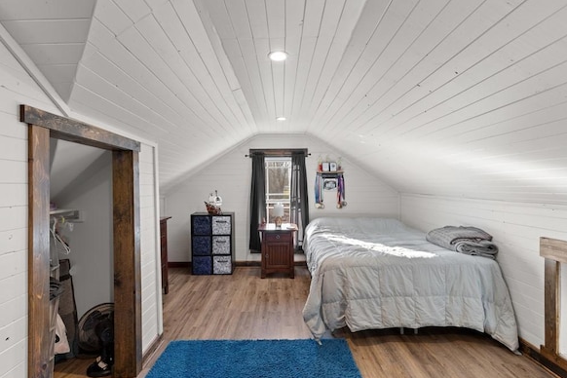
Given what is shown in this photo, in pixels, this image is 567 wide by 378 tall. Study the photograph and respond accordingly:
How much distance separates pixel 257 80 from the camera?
7.26 feet

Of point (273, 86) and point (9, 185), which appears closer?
point (9, 185)

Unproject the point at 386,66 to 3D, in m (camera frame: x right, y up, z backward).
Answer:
(0.53, 0.64, -1.62)

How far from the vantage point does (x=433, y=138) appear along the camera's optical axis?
88.1 inches

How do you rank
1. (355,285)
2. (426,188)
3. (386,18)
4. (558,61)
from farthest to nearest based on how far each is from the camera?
(426,188)
(355,285)
(386,18)
(558,61)

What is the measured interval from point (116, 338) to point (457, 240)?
9.61 feet

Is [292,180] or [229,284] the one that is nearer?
[229,284]

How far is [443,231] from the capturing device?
3.22m

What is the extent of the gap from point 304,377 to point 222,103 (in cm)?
213

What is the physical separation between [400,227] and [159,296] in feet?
11.0

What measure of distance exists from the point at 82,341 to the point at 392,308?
2.49 metres

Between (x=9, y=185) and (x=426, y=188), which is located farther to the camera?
(x=426, y=188)

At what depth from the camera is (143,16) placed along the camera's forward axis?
113cm

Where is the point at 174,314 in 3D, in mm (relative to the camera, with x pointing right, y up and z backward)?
(-1115, -1284, -3147)

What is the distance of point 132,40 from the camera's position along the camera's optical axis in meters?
1.21

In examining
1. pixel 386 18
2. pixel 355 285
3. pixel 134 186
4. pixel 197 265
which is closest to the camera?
pixel 386 18

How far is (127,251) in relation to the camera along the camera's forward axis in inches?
81.4

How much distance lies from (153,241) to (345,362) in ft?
5.70

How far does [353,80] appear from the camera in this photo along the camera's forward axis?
6.54ft

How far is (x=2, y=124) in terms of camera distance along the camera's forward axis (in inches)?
41.8

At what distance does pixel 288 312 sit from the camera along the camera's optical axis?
317 centimetres

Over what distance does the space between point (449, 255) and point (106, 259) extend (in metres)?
2.85

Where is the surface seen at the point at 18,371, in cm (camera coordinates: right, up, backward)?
(-101, -70, -116)
